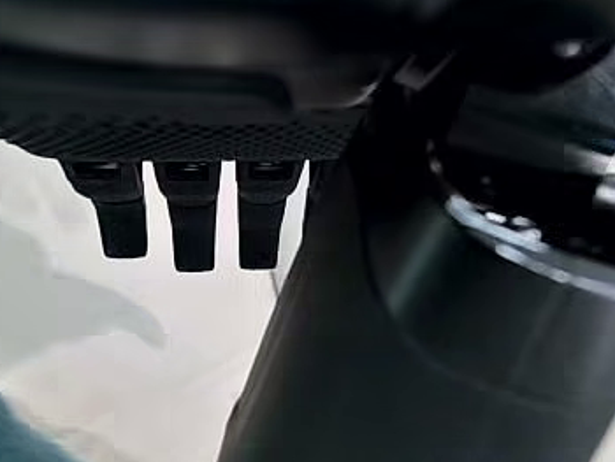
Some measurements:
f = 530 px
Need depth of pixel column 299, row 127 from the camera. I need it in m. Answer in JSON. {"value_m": 0.081}
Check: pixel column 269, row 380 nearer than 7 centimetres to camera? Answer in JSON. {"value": false}
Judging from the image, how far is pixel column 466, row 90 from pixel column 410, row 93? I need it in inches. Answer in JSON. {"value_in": 0.3}
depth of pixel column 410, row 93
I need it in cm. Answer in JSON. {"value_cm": 7.4}
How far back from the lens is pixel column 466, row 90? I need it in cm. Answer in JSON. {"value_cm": 6.9}
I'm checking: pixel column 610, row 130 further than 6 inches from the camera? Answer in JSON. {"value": false}
